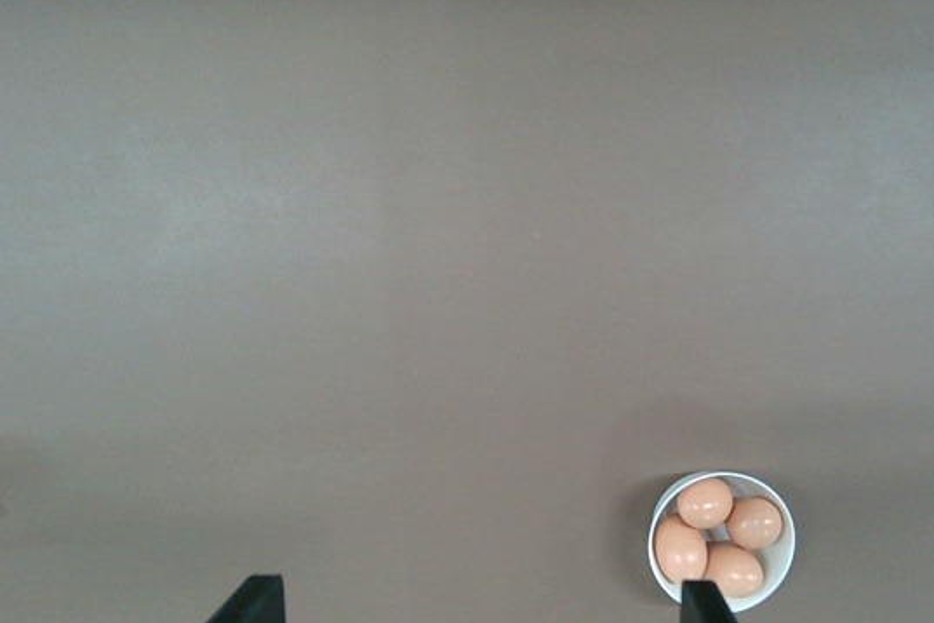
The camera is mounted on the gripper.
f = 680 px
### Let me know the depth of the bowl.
~54.9 cm

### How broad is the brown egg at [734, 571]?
~4.4 cm

